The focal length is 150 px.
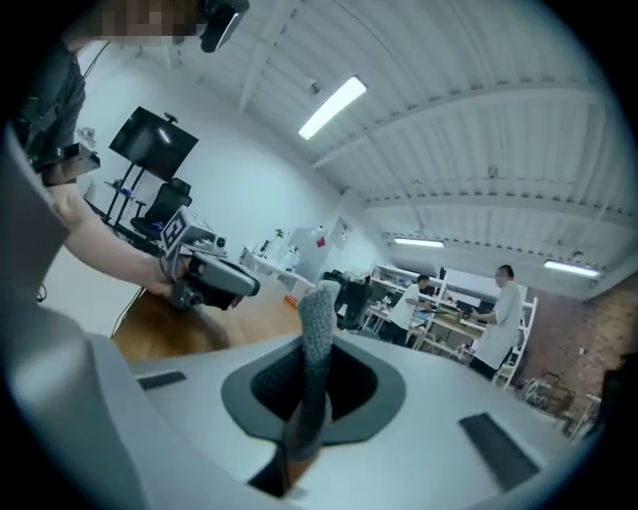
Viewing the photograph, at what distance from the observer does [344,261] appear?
10.735ft

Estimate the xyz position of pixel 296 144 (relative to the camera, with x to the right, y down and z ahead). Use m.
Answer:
(-0.415, -2.008, 2.418)

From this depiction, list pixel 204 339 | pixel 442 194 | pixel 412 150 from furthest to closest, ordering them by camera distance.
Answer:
pixel 442 194
pixel 412 150
pixel 204 339

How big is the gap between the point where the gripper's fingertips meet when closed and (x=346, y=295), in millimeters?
1985

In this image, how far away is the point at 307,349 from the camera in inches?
3.19

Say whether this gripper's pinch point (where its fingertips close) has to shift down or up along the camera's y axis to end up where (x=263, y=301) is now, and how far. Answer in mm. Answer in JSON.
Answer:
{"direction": "down", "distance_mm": 102}

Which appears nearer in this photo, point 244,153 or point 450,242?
point 244,153

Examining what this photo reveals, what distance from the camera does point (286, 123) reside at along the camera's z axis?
1994mm

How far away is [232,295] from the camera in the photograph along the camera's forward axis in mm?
197

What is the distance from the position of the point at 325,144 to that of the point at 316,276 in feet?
7.355

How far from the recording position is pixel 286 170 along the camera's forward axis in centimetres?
241.8

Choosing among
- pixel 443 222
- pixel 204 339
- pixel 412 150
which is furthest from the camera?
pixel 443 222

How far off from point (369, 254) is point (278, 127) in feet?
10.997

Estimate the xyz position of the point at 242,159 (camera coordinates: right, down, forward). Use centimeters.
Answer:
(-121.7, -149.4, 202.7)

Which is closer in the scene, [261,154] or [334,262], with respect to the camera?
[261,154]

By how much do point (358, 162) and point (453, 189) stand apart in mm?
1616

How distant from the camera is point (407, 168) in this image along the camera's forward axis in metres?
1.960

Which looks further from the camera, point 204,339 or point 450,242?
point 450,242

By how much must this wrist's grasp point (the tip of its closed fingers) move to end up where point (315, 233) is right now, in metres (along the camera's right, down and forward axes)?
(-0.050, -0.371, 2.306)

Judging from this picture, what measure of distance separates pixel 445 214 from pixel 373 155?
5.594ft

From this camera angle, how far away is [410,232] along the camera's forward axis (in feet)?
10.899

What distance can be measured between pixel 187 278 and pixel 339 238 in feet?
9.932

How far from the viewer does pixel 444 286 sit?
8.010 feet

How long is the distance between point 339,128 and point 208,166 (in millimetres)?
2029

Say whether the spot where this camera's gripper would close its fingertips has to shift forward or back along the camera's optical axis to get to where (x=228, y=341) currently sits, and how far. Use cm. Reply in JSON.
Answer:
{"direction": "forward", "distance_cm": 8.1}

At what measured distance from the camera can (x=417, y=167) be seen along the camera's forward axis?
184.8cm

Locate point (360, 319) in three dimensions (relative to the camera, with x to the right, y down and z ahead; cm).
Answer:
(53.9, 86.3, 183.1)
